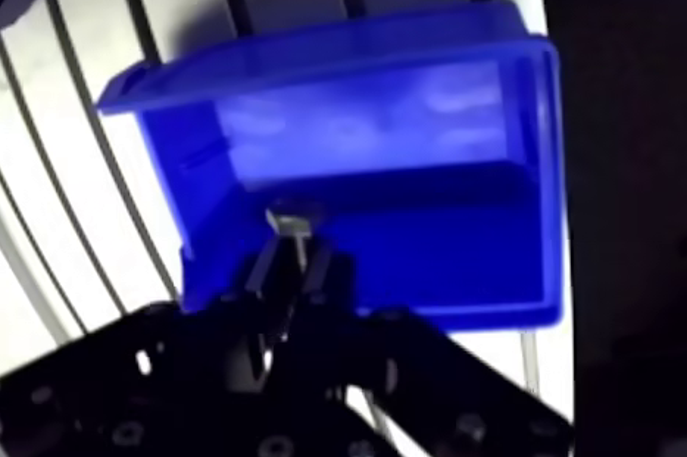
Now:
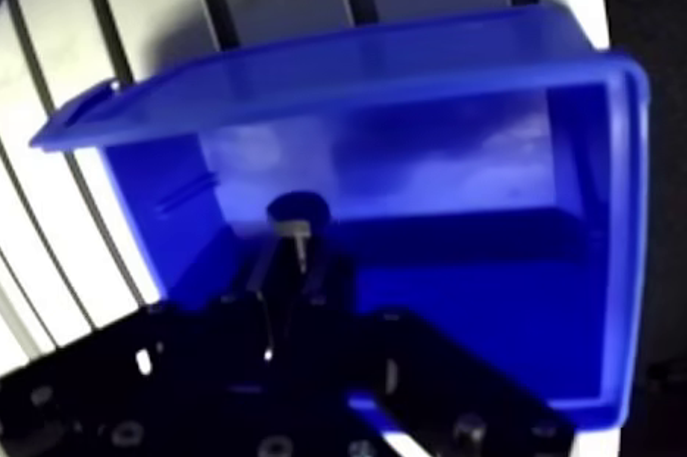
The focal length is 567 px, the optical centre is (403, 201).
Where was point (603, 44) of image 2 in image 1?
[540, 31]
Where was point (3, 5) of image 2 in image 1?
out of view
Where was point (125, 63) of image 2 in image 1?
[154, 48]
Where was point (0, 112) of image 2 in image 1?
[31, 92]
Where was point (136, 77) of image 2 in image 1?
[163, 59]
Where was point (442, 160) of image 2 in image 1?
[416, 124]
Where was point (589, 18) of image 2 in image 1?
[530, 10]
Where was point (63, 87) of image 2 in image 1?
[95, 68]
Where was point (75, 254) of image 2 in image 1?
[96, 217]
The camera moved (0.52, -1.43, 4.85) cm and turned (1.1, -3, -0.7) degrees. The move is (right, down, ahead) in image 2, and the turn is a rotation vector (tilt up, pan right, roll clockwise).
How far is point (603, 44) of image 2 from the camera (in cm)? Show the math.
Same point in image 1: (540, 31)
Lens distortion: too large to triangulate
Estimated depth ≈ 16.4 cm
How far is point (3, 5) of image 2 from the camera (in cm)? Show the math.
Same point in image 1: out of view, so can't triangulate
Estimated depth ≈ 18.9 cm
